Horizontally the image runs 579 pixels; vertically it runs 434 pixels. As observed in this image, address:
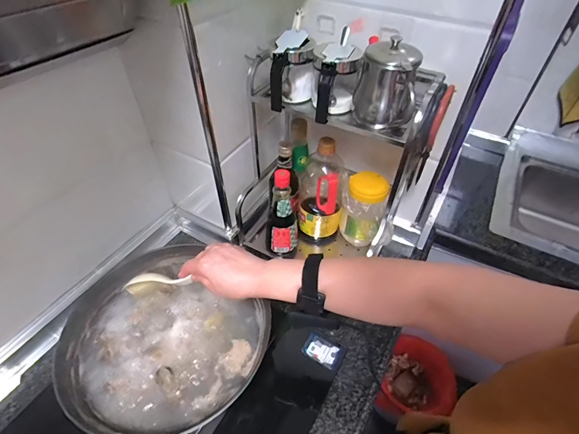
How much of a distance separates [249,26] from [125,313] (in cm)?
55.1

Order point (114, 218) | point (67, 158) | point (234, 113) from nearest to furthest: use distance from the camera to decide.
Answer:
1. point (234, 113)
2. point (67, 158)
3. point (114, 218)

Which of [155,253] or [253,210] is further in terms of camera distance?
[253,210]

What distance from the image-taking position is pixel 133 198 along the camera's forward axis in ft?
2.75

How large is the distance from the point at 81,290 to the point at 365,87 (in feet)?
2.21

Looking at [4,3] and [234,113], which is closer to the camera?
[4,3]

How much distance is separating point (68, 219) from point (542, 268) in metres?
1.13

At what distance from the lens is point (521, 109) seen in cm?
142.8

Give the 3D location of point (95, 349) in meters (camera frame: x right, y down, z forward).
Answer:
(-0.304, 0.208, 0.529)

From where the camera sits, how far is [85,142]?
0.76m

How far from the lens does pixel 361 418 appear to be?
55.9 centimetres

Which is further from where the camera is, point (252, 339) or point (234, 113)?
point (234, 113)

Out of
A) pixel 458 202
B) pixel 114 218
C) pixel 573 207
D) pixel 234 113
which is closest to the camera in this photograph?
pixel 234 113

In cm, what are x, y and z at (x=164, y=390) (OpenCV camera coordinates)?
(-18.1, 25.2, 48.6)

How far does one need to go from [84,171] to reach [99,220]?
121mm

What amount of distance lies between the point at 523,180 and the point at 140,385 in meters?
1.37

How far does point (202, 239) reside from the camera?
85.2 cm

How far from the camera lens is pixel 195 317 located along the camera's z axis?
562 mm

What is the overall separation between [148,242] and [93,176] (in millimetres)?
197

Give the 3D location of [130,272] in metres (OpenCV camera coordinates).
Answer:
(-0.284, 0.099, 0.602)

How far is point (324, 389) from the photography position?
797 mm

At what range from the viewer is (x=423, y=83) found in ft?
1.77

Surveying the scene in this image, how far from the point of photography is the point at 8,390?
1.998 ft
